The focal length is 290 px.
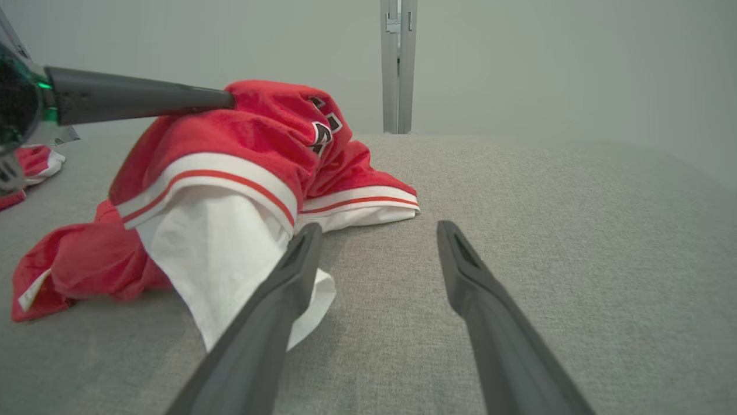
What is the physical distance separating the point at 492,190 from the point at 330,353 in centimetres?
21.6

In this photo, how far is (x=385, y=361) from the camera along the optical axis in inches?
6.55

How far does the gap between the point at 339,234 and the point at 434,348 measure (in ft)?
0.378

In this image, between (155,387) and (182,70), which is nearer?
(155,387)

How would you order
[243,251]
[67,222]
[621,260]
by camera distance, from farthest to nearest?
[67,222]
[621,260]
[243,251]

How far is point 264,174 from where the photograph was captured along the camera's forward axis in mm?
161

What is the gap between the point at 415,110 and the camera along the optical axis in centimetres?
73.1

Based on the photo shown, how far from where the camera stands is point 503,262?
0.217m

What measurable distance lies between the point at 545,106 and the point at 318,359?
760mm

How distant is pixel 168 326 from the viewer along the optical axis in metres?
0.187

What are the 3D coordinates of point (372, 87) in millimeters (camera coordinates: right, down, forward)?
(9, -293, 702)

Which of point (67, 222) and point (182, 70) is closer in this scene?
point (67, 222)

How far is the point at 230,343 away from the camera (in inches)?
2.46

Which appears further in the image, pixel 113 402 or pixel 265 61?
pixel 265 61

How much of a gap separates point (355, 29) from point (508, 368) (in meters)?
0.720

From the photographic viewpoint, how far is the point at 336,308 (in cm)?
19.2

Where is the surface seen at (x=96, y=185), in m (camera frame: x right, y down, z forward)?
(-0.325, -0.026, 0.334)

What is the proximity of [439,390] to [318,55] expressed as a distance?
2.327 ft

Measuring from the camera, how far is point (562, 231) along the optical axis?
24.2 cm

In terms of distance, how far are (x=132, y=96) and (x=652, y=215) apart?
15.71 inches

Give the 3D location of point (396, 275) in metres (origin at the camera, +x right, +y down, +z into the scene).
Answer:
(0.020, 0.050, 0.211)

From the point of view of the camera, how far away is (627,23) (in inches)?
22.33

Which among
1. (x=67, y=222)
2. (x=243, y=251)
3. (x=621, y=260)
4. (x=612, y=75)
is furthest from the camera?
(x=612, y=75)
